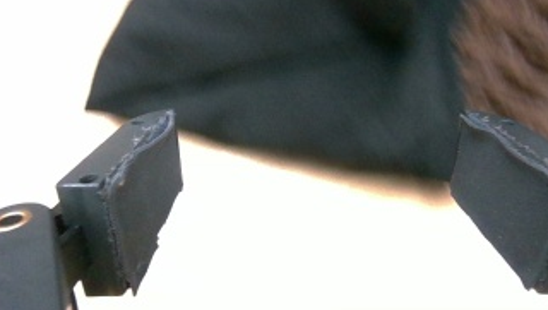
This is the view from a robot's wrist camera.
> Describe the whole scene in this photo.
Two dark gripper fingers reach in from the left and right edges over a bright white surface. A blurry black piece of what looks like fabric lies beyond them, with something brown and fuzzy-looking in the upper right corner.
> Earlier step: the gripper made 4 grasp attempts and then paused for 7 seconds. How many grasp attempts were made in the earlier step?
4 grasp attempts
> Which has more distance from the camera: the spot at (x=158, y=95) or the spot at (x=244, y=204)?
spot at (x=158, y=95)
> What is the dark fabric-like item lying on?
It is lying on a bright white surface.
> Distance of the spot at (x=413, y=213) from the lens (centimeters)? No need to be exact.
13
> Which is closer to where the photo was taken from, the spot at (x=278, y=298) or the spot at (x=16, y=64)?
spot at (x=278, y=298)
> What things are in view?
Gripper fingers, a black fabric-like item, a brown fuzzy-looking item, a white surface
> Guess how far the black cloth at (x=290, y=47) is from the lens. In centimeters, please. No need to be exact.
18
